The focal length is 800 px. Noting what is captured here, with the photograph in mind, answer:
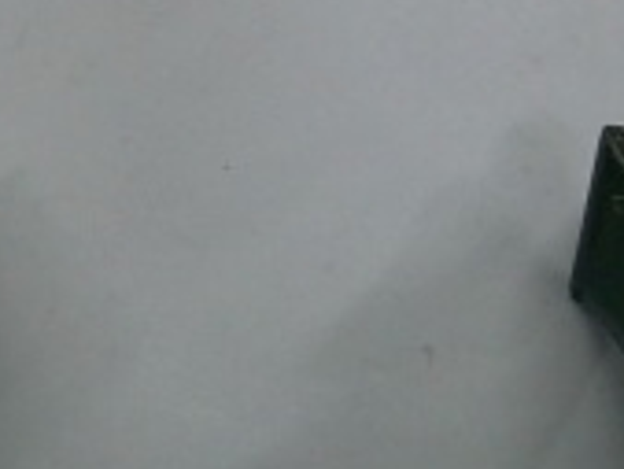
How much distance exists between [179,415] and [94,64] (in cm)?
5.1

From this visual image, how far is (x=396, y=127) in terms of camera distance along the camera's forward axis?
11.5 centimetres

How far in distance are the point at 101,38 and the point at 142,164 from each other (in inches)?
0.85

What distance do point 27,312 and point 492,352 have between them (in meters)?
0.058

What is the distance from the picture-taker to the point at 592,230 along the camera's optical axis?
0.094 metres

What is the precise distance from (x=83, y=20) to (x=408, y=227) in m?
0.056

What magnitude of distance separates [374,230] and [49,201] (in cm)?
4.3

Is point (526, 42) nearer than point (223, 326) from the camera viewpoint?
No

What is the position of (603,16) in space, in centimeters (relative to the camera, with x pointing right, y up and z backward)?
(4.4, 3.4, -12.7)

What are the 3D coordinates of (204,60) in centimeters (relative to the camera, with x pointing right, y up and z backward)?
(-1.6, 2.5, -11.5)

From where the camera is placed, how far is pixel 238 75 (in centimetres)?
11.4

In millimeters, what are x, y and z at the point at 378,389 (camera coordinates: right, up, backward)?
(8, -19, -101)

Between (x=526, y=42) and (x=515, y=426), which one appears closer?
(x=515, y=426)

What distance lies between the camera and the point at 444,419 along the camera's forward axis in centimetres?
10.1

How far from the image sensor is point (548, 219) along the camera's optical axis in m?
0.113

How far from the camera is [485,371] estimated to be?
104 mm

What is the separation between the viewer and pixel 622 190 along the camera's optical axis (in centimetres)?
8.8

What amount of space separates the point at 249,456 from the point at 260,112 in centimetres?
4.6

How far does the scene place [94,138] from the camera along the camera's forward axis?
4.24 inches

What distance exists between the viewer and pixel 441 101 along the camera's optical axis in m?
0.117
